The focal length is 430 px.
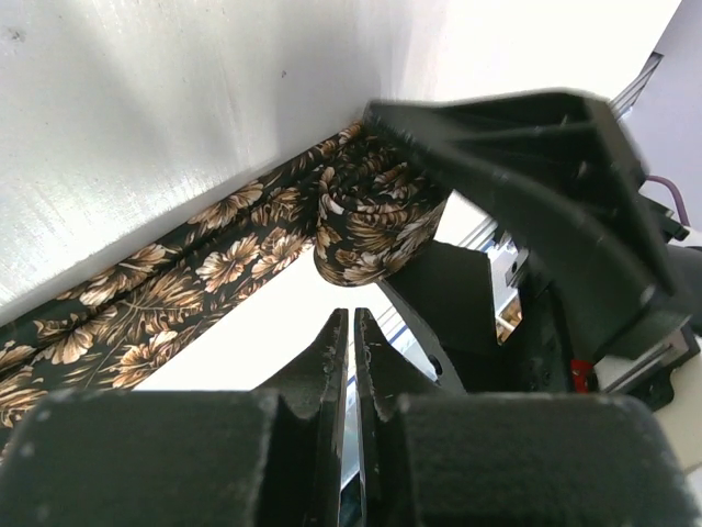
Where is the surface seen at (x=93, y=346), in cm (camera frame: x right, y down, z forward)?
(-7.8, 2.6, 12.6)

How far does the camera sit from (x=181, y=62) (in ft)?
0.348

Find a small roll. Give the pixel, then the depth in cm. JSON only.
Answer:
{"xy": [373, 225], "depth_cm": 15.2}

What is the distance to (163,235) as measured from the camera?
0.134m

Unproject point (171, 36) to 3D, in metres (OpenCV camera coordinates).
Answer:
(-0.043, -0.052, 0.101)

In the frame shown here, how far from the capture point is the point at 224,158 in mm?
134

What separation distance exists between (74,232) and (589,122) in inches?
6.03

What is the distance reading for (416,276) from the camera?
7.73 inches

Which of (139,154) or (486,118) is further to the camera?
(486,118)

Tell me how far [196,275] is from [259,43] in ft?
0.245

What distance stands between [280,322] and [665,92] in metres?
0.714

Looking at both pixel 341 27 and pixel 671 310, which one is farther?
pixel 341 27

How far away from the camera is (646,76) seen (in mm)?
616

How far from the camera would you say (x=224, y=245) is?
0.146 m

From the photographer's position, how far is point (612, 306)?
0.371 ft

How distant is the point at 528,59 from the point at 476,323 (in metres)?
0.183

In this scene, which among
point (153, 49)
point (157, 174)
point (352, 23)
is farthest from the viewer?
point (352, 23)

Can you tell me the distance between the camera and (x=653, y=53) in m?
0.615
